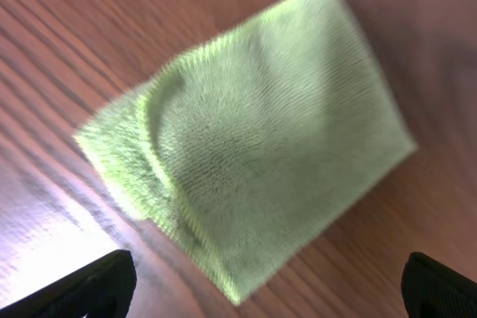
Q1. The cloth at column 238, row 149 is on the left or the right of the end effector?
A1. Left for the cloth at column 238, row 149.

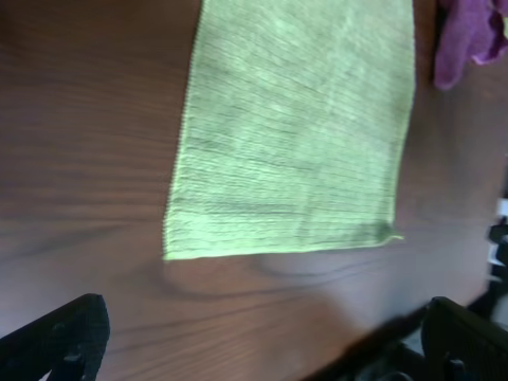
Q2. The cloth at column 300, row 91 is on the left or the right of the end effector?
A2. Right for the cloth at column 300, row 91.

